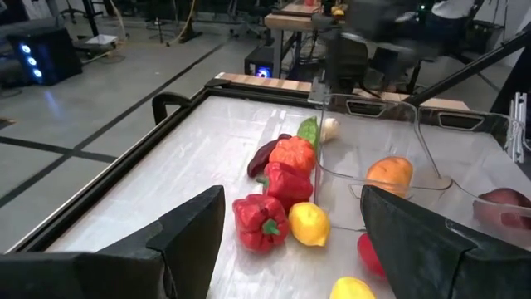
Is moving left what the yellow lemon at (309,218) must do to come in line with the stationary gripper? -> Yep
Does pushing the gripper 40 cm ahead make its fingertips undershoot the yellow lemon? -> Nope
Would the red pepper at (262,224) require a move to the left to line up with the stationary gripper? -> Nope
